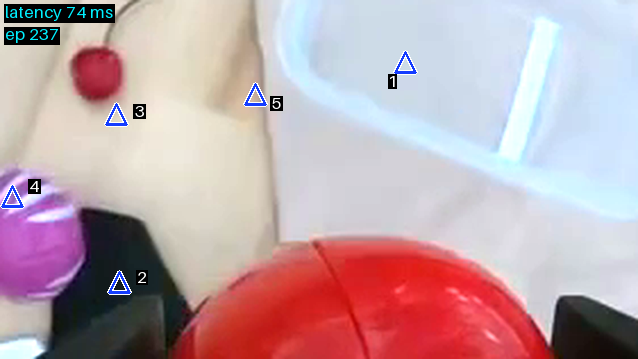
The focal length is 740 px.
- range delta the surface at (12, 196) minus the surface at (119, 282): -0.045 m
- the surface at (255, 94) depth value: 0.351 m
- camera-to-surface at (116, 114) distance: 0.336 m
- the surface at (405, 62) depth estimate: 0.367 m
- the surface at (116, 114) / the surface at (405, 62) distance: 0.141 m
